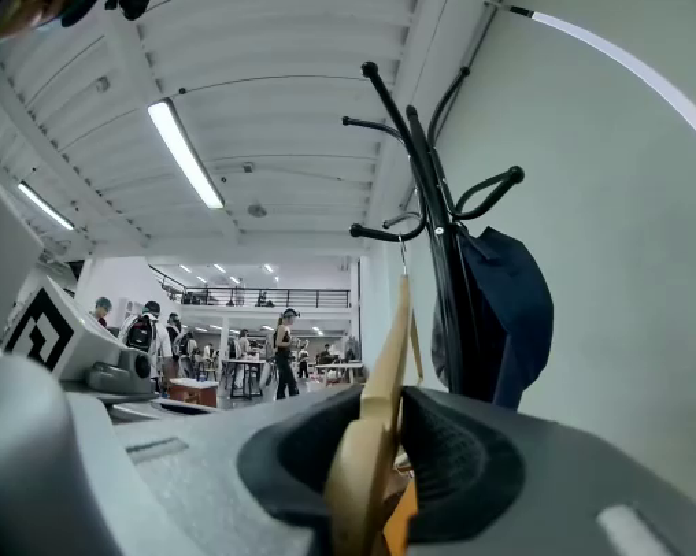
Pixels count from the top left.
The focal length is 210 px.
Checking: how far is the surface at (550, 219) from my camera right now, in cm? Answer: 43.9 cm
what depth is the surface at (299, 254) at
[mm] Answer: 3033 mm
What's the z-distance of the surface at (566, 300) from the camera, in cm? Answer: 38.3 cm
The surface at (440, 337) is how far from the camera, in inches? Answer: 11.9 in
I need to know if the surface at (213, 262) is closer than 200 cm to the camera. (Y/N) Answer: N
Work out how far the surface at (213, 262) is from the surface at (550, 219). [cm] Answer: 372.5 cm
